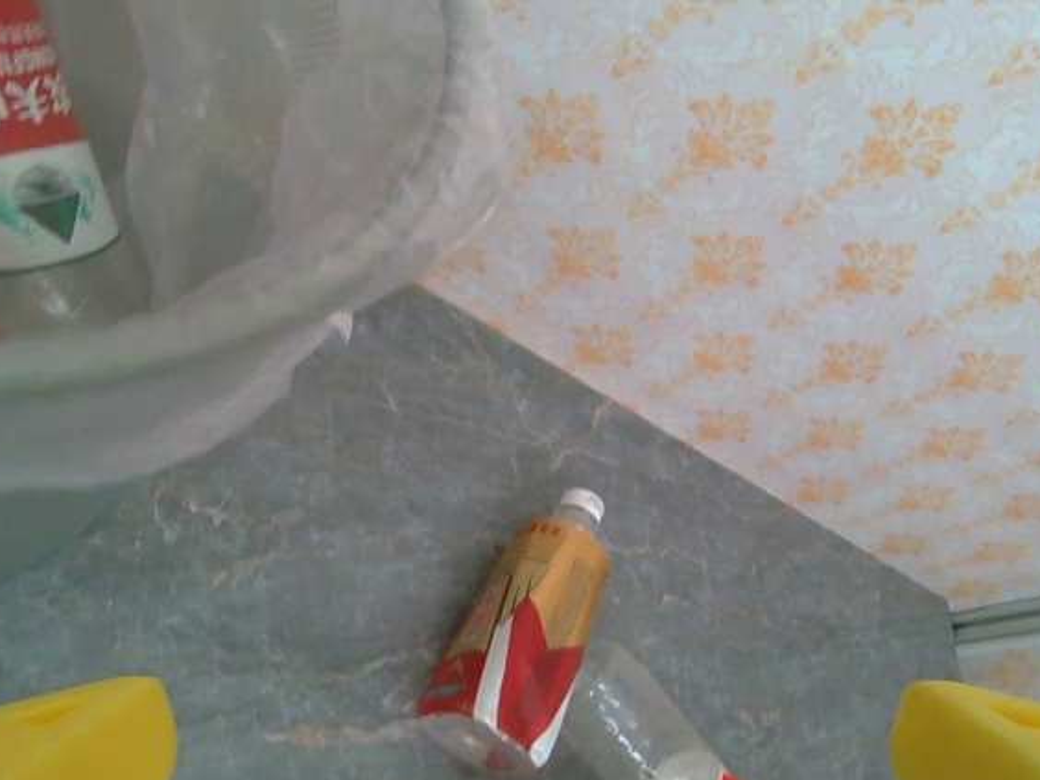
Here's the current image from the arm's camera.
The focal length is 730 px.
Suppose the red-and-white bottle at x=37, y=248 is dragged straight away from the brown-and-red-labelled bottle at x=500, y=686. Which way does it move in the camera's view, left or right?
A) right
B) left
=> B)
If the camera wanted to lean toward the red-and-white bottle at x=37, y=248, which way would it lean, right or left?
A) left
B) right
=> A)
